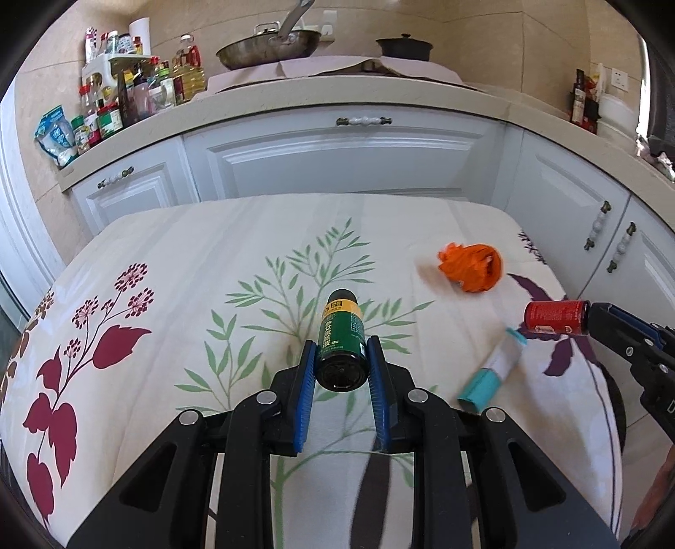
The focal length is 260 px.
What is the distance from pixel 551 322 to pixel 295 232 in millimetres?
264

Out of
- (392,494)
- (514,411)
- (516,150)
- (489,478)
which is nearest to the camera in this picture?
(489,478)

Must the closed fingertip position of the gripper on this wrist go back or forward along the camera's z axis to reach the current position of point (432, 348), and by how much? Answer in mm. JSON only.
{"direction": "forward", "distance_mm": 45}

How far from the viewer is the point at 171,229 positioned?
32.1cm

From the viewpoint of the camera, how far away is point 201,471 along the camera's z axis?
0.050 meters

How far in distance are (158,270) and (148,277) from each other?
0.016 metres

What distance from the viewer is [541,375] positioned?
0.145 m

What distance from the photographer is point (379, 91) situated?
42.0 cm

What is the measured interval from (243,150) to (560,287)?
1.972 ft

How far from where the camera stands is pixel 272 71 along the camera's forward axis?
0.463 meters

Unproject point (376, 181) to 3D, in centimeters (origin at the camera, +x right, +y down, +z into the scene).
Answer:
(8.6, -24.4, 58.3)

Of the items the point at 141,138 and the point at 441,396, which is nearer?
the point at 441,396

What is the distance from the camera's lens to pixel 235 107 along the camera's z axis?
15.39 inches

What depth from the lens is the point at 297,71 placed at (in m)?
0.424

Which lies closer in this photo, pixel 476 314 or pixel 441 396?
pixel 441 396

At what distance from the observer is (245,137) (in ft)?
1.495

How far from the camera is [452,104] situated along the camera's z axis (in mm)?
449

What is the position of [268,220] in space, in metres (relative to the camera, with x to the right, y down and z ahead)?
(-0.092, -0.080, 0.314)

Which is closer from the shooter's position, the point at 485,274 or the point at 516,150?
the point at 485,274

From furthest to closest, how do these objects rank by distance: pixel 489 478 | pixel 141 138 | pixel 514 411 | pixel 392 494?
pixel 141 138 → pixel 514 411 → pixel 392 494 → pixel 489 478

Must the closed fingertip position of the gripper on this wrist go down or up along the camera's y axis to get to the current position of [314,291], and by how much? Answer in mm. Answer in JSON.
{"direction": "up", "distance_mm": 28}

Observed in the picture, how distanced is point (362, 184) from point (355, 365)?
1.812 ft

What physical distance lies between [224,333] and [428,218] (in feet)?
0.865

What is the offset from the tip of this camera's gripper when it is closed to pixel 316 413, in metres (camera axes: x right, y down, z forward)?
(-0.015, 0.045, 0.014)

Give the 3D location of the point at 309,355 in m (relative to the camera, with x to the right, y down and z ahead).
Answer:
(-0.013, 0.030, 0.105)

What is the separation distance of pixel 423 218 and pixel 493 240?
9.3 centimetres

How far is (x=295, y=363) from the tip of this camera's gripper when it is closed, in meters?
0.054
